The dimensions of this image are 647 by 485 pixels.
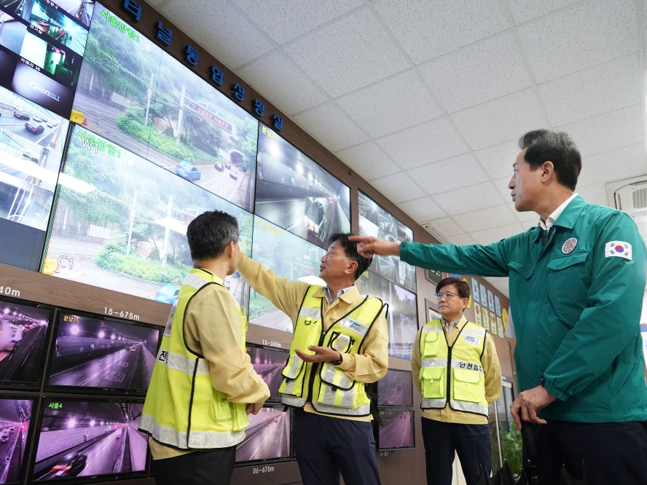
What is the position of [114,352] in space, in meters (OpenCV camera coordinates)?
(-0.99, 0.52, 2.18)

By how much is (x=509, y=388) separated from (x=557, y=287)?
736cm

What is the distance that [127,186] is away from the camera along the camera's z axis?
244 cm

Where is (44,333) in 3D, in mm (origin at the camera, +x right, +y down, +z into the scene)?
(-1169, 381, 1941)

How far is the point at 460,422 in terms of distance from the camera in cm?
290

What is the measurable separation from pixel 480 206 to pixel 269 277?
13.5ft

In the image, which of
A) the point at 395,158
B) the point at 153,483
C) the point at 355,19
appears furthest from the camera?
the point at 395,158

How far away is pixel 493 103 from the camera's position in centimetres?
385

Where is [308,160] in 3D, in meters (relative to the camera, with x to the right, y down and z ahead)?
(-0.13, -0.73, 4.12)

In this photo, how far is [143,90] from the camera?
106 inches

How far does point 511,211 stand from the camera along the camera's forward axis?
5.93m

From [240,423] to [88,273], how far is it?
3.59ft

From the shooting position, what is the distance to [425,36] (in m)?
3.14

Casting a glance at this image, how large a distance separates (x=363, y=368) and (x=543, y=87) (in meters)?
2.86

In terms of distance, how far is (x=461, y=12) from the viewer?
2950 millimetres

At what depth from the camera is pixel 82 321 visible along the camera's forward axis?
210 cm

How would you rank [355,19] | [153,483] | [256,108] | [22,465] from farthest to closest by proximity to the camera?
[256,108], [355,19], [153,483], [22,465]

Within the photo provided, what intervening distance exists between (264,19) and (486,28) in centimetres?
146

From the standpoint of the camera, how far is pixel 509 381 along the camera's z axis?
310 inches

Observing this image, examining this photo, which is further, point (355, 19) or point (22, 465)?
point (355, 19)

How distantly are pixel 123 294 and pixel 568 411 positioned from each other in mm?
1976

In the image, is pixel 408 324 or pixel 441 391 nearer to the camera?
pixel 441 391

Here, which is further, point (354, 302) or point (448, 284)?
point (448, 284)
